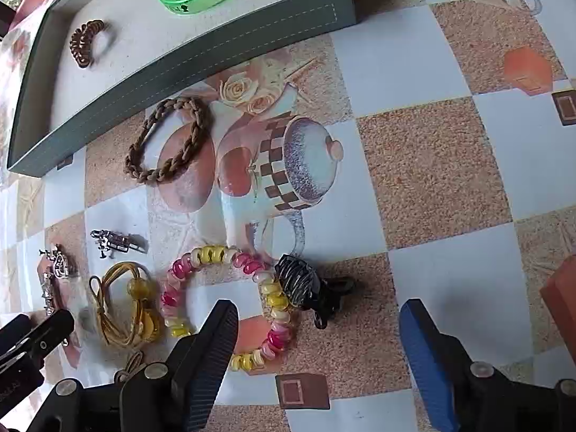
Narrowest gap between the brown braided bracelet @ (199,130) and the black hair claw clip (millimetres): 77
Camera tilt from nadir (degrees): 19
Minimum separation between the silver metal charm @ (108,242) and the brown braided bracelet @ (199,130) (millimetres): 33
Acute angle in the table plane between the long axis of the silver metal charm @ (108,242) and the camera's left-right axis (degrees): 1
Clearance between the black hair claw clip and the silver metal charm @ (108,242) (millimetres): 87
